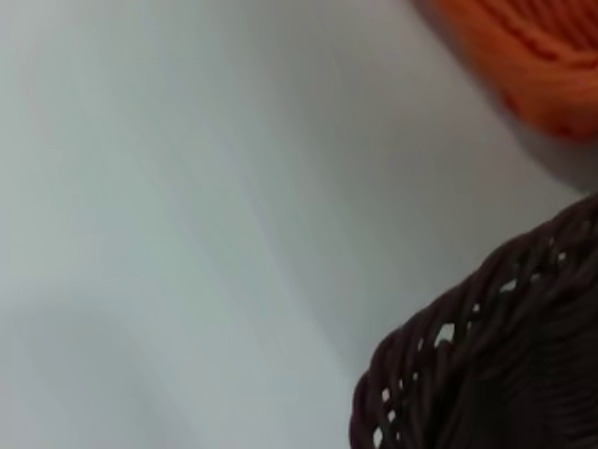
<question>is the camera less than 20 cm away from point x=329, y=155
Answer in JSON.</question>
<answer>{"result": false}</answer>
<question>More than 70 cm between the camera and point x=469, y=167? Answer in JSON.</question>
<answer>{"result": false}</answer>
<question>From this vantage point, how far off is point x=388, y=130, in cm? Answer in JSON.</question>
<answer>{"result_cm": 38.5}</answer>
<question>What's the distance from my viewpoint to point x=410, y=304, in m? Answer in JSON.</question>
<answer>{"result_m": 0.361}</answer>
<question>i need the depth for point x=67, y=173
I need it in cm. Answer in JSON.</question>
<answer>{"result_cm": 38.0}</answer>
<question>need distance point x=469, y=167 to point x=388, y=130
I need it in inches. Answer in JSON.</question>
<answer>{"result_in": 1.2}</answer>
